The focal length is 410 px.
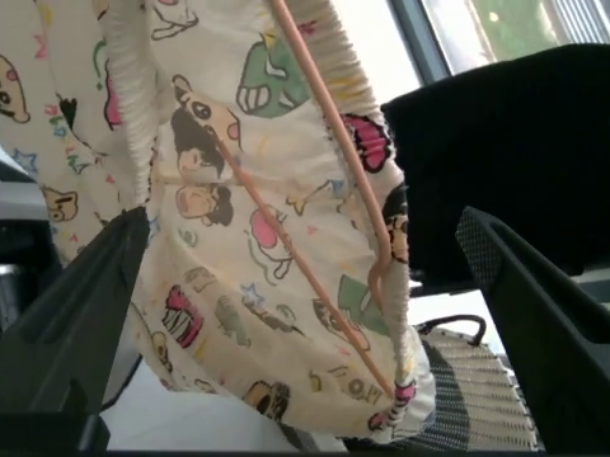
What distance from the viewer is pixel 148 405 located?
3.251 ft

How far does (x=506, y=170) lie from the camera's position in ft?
1.94

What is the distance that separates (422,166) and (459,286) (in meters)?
0.26

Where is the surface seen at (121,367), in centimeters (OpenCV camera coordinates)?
(-36.9, 28.0, 79.1)

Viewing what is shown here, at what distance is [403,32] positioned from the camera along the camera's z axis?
168.4 cm

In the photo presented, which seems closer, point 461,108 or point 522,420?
point 461,108

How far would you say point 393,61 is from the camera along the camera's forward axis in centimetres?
162.4

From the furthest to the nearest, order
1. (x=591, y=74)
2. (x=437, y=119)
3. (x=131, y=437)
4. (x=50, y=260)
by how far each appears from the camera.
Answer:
(x=131, y=437), (x=50, y=260), (x=437, y=119), (x=591, y=74)

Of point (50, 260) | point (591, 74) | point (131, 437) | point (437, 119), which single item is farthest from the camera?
point (131, 437)

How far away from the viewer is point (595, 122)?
0.49m

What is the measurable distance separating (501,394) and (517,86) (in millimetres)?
708

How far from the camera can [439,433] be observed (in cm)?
106.3

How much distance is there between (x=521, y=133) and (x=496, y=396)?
0.66m

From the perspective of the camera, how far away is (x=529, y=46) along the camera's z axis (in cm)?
136.0

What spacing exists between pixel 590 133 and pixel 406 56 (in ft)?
4.24

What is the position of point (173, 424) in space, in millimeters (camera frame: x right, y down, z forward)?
(-334, 498, 1008)

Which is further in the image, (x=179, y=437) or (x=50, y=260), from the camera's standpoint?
(x=179, y=437)

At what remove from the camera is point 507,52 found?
4.685 feet

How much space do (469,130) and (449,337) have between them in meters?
0.49

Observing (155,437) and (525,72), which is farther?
(155,437)

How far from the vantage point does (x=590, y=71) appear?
1.517ft

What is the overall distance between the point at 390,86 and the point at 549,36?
0.51 m

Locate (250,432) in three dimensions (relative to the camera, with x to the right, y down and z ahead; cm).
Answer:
(-14.7, 55.1, 109.3)
